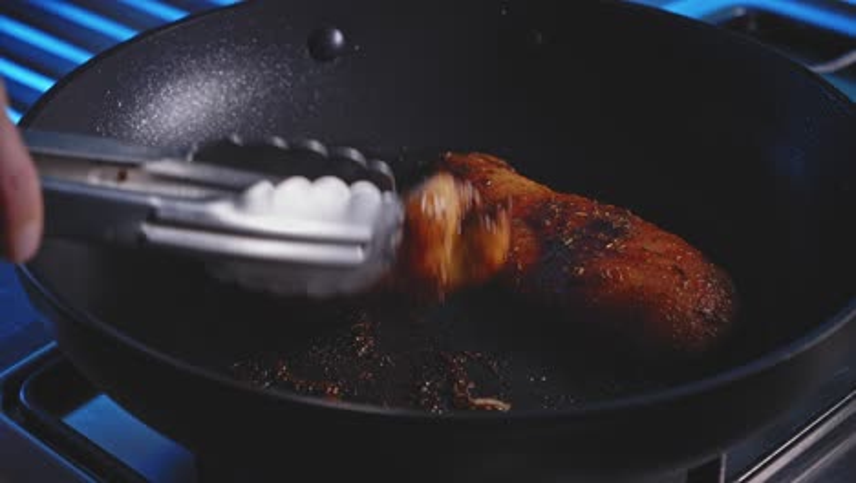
What's the spatial distance between the spot at (619, 366) and the metal tongs near (231, 207)? Answer in centimeters. Use a full sentence. The actual distance between the spot at (619, 366) and the metal tongs near (231, 207) is close to 21.3cm.
Which lies at the greater depth: the metal tongs near (231, 207) or the browned chicken breast near (567, 257)? Use a full sentence. Looking at the metal tongs near (231, 207) and the browned chicken breast near (567, 257), the one further back is the browned chicken breast.
Compute the depth of the spot at (619, 366) in camera coordinates. Answer in centimeters. Use a full sentence. From where the picture was taken, the spot at (619, 366) is about 68.2cm away.
